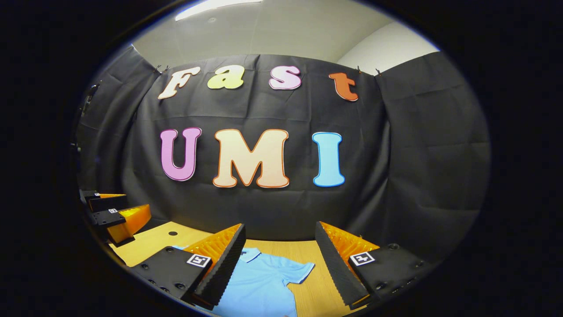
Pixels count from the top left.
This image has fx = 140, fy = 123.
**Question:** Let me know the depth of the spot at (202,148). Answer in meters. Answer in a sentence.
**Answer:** The spot at (202,148) lies at roughly 0.603 meters from the camera.

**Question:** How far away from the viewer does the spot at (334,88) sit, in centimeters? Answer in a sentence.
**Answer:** The camera sees the spot at (334,88) at a depth of 72.7 centimeters.

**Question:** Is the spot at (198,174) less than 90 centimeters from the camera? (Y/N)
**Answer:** Y

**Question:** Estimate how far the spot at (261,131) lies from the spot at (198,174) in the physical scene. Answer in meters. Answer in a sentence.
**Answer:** A straight line from the spot at (198,174) to the spot at (261,131) would be 0.387 meters long.

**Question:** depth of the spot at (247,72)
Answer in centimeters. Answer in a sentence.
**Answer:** In camera coordinates, the spot at (247,72) has a depth of 66.6 centimeters.

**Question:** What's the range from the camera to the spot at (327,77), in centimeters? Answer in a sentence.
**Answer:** The spot at (327,77) lies at roughly 73.4 centimeters from the camera.

